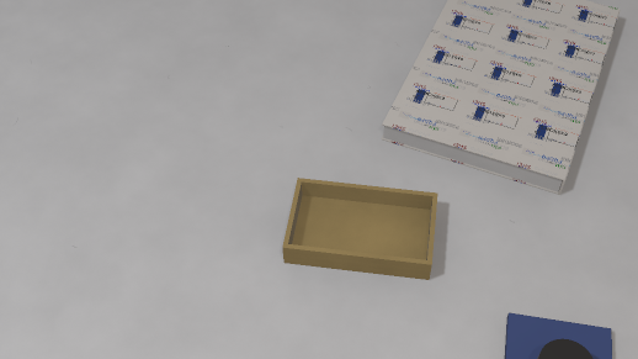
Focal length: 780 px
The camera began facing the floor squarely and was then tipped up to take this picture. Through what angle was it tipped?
39°
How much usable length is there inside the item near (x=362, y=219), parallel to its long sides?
11 cm
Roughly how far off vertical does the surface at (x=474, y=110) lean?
90°
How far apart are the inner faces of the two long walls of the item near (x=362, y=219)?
6 cm
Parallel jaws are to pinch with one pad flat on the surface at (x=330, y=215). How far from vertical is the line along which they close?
0°
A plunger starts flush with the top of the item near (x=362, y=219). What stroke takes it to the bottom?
2 cm
